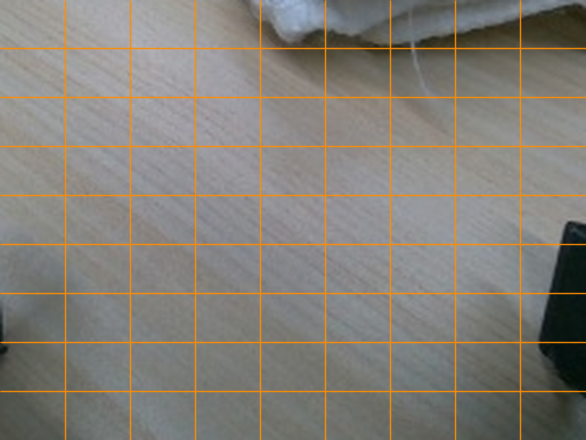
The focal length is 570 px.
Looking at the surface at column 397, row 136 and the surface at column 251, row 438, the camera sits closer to the surface at column 251, row 438.
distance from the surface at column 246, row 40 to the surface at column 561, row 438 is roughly 96 millimetres
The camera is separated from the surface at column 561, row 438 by 98 millimetres.
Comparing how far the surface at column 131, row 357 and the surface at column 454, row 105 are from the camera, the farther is the surface at column 454, row 105.
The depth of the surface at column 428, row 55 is 130 millimetres.
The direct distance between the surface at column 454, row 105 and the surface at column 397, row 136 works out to 16 millimetres.
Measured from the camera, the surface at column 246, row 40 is 126 millimetres away.
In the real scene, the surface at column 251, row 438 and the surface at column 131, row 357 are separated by 23 millimetres, point to point.
